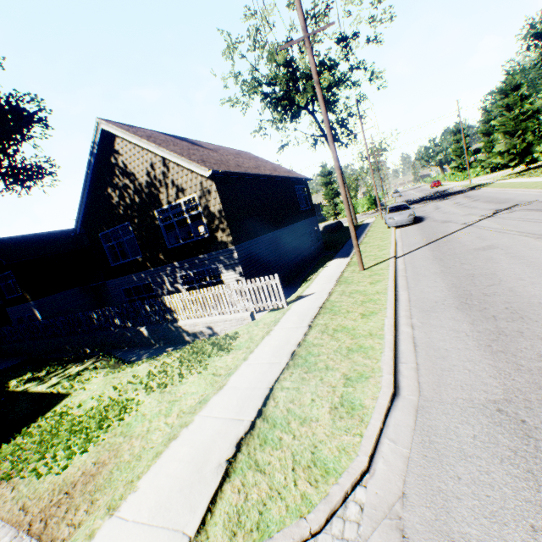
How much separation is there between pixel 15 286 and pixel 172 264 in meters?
21.0

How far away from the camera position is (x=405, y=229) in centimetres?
1898

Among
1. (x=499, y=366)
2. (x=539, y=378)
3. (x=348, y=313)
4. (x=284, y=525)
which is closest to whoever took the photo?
(x=284, y=525)

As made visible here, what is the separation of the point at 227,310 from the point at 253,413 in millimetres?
6503

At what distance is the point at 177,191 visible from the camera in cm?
1323

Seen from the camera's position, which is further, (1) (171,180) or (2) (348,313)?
(1) (171,180)

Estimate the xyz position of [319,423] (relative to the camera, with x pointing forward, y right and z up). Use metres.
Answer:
(3.93, 0.71, -2.21)

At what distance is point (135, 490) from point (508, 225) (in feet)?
50.8

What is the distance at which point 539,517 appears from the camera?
232 cm

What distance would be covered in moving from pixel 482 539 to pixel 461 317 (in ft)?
14.4

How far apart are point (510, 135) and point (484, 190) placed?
13.6m

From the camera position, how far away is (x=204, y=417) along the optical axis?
4.86 meters

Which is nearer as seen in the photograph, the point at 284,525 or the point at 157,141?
the point at 284,525

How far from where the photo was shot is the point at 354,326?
6.58 m

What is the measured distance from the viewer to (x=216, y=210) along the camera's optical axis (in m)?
12.6

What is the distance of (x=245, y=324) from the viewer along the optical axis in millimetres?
9961

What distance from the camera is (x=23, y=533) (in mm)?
3709

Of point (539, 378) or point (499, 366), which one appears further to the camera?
point (499, 366)

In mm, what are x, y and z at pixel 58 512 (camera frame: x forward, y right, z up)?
(3869, -3029, -3452)

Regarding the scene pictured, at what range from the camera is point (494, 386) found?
3807 mm

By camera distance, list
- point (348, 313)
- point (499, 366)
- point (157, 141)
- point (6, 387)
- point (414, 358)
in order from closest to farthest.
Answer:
1. point (499, 366)
2. point (414, 358)
3. point (348, 313)
4. point (6, 387)
5. point (157, 141)

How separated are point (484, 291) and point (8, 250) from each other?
30.5 meters

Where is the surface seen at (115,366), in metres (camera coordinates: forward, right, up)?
(10.11, -5.80, -3.55)
